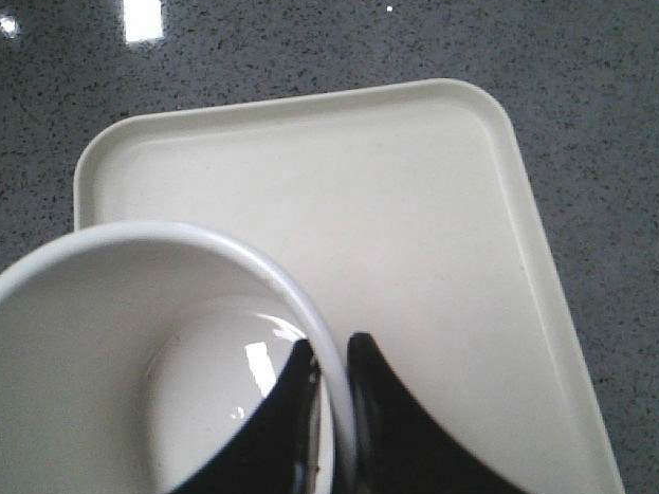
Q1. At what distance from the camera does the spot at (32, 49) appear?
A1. 29.2 centimeters

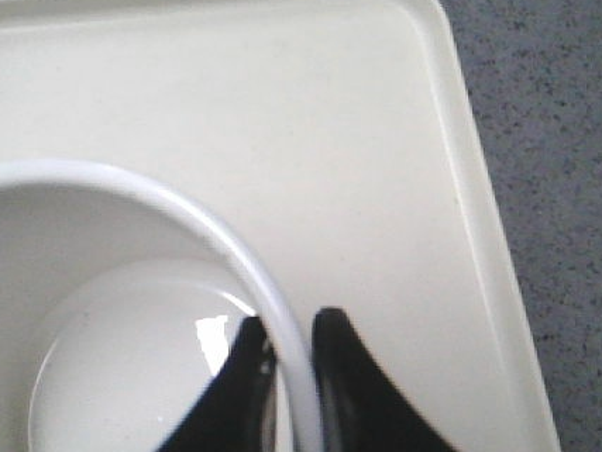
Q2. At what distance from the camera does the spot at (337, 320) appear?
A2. 11.1 centimeters

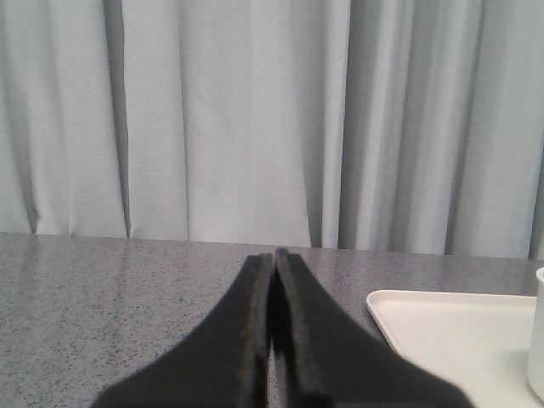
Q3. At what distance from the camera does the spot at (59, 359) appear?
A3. 31.9 centimeters

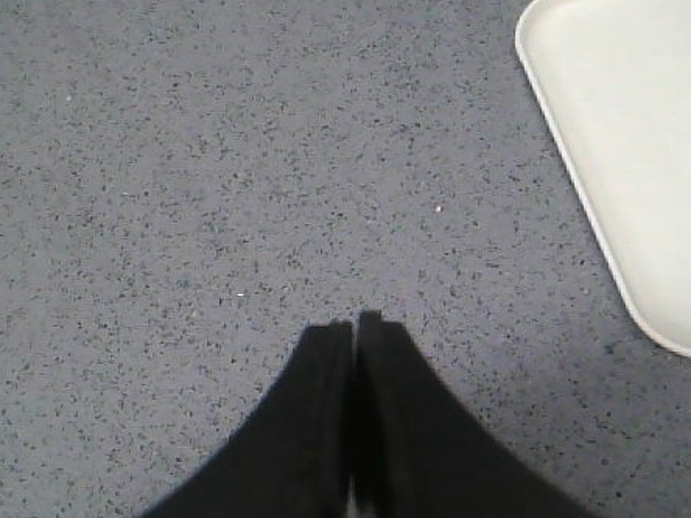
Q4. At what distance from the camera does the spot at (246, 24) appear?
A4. 48.5 centimeters

